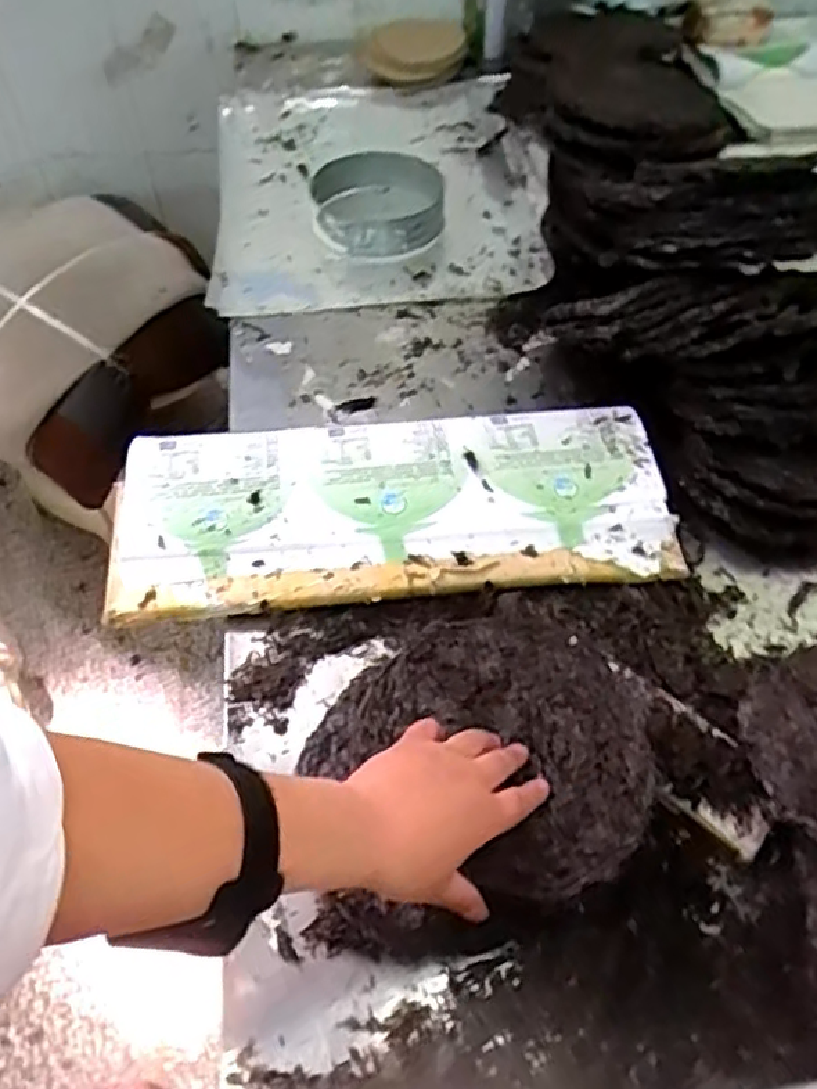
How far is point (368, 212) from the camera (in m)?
1.06
